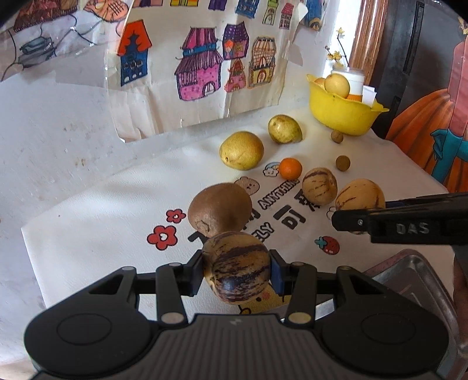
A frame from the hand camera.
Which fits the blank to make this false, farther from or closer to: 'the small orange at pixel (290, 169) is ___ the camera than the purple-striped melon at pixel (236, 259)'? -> Closer to
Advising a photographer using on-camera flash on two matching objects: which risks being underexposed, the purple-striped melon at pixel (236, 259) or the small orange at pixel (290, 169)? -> The small orange
